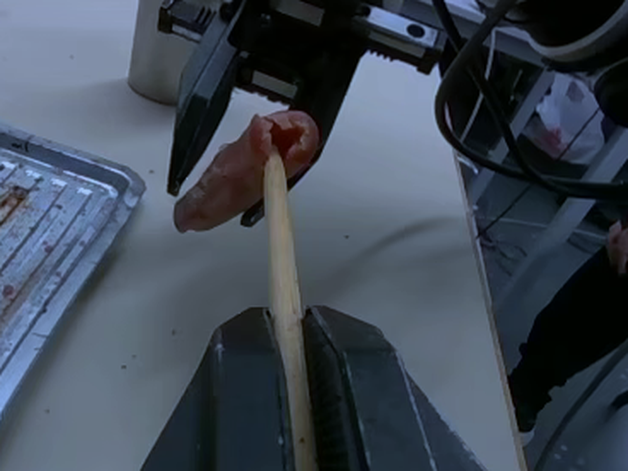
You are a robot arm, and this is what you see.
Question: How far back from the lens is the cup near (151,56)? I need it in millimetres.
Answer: Depth: 423 mm.

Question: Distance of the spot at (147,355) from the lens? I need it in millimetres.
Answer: 241 mm or so.

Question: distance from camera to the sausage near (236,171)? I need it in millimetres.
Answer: 192 mm from the camera.

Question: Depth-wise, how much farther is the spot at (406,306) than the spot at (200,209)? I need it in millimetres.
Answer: Around 117 mm deeper.

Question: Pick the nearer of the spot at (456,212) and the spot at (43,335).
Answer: The spot at (43,335), by the look of it.

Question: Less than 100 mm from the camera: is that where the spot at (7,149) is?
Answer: no

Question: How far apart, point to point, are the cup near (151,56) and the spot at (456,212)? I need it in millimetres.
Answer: Close to 219 mm.

